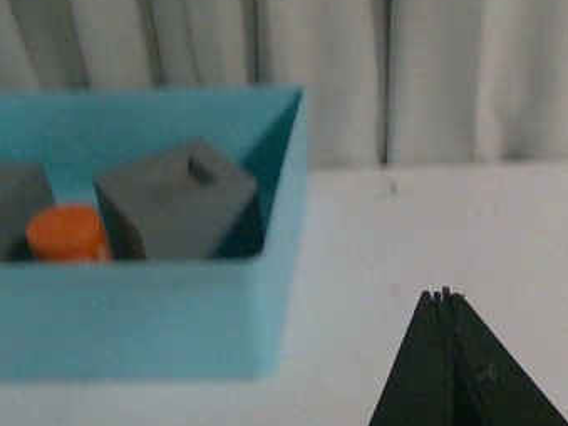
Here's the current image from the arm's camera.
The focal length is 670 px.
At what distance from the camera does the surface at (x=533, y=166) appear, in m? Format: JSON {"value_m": 0.625}
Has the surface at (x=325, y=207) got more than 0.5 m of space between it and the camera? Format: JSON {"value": true}
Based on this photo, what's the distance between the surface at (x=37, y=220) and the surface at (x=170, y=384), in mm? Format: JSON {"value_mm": 144}
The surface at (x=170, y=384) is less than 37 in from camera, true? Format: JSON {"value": true}
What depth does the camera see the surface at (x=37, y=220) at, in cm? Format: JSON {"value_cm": 47.9}
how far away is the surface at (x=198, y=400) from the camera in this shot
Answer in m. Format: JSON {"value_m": 0.446}
